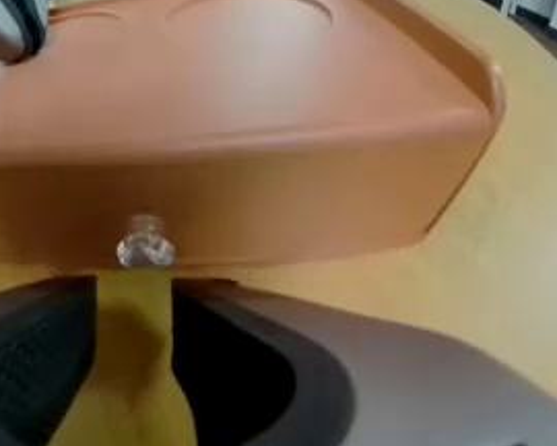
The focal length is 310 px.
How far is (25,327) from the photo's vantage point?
0.059m

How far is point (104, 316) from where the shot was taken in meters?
0.116

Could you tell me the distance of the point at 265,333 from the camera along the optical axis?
0.078m

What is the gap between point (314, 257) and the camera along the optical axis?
143 mm

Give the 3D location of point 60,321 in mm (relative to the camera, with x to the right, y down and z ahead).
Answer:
(-56, 31, 74)

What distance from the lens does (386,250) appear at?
156 millimetres

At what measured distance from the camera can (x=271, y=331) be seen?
0.259 feet

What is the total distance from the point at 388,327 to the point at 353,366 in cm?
1.9

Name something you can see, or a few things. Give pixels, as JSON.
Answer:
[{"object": "small clear knob", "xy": [137, 246]}]

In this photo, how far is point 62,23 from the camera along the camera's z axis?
0.116 m

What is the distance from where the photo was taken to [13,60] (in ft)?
0.299

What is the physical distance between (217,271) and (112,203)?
64 mm

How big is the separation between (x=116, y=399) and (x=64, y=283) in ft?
0.161

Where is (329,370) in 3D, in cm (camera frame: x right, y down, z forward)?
(1.1, 2.9, 6.6)
